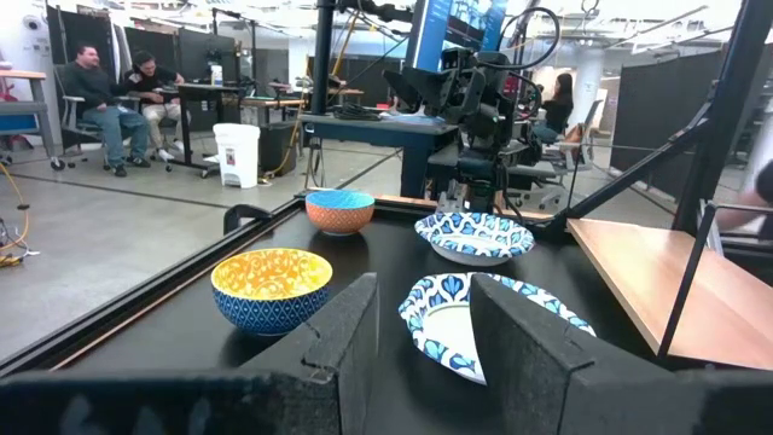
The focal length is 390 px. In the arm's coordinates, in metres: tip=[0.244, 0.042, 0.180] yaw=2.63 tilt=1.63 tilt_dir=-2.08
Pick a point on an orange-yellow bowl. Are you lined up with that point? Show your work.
Orange-yellow bowl: at (272, 288)
Spot straight below the gripper: below the picture
Gap right in the picture: about -0.135 m
Gap up in the picture: about 0.308 m
Picture right, in the arm's axes = (cos(yaw), sin(yaw)) = (cos(2.63), sin(2.63)) = (-0.872, 0.490)
Picture up, in the arm's axes = (-sin(yaw), cos(yaw)) = (-0.490, -0.872)
Move = gap right * picture right + gap up * picture up = -0.135 * (-0.872, 0.490) + 0.308 * (-0.490, -0.872) = (-0.033, -0.335) m
Goal = tip + move = (0.244, 0.042) + (-0.033, -0.335) = (0.211, -0.293) m
Distance to move = sqrt((-0.033)^2 + (-0.335)^2) = 0.337 m
Lined up (within 0.02 m)? 0.337 >= 0.02, so no
